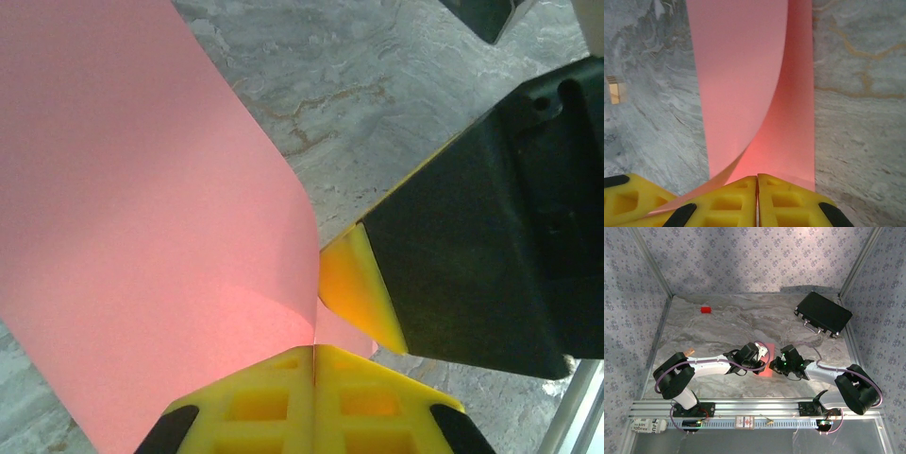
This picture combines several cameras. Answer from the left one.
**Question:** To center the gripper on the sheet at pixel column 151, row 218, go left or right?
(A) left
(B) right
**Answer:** (A) left

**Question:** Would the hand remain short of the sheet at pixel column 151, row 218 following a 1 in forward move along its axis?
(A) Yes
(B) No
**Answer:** (A) Yes

